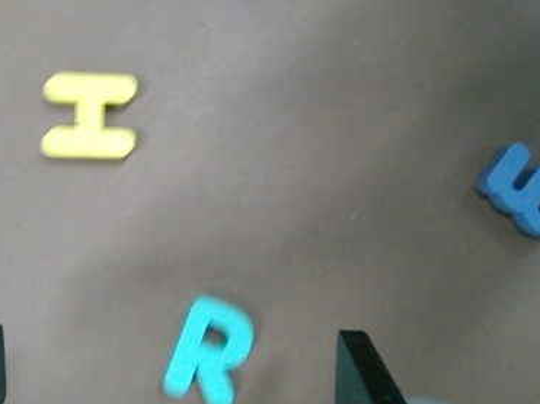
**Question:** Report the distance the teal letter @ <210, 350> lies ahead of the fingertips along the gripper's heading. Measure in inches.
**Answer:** Approx. 1.3 in

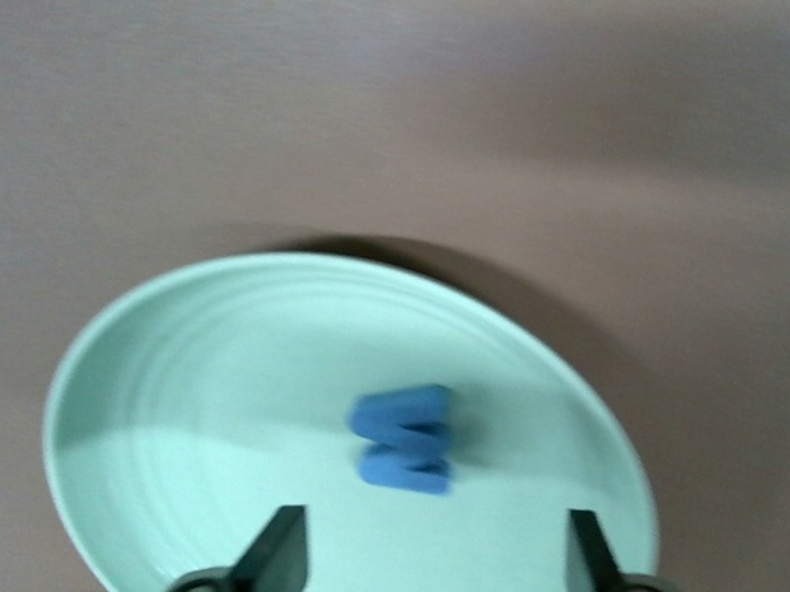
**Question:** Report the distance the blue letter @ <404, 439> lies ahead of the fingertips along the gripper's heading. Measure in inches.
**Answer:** Approx. 0.9 in

